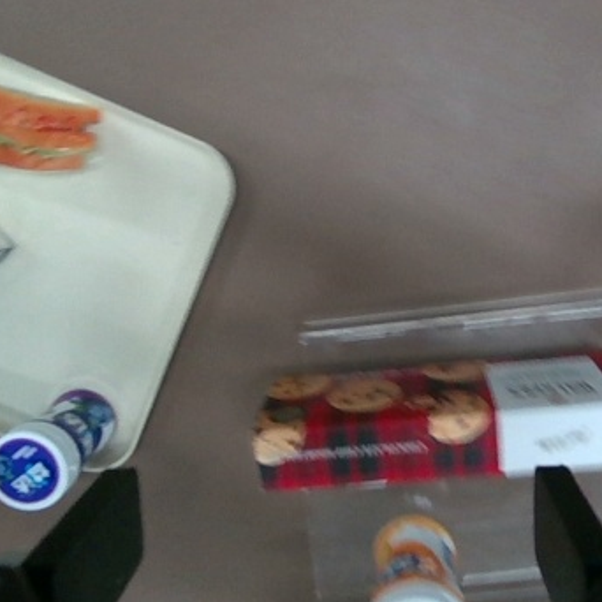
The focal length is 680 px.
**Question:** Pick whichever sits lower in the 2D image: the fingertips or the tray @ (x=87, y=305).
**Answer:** the fingertips

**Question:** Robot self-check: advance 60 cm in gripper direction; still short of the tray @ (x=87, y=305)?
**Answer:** no

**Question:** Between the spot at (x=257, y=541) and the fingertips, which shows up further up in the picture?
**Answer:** the fingertips

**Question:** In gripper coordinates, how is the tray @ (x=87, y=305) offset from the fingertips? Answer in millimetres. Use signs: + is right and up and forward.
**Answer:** -214, -39, 343

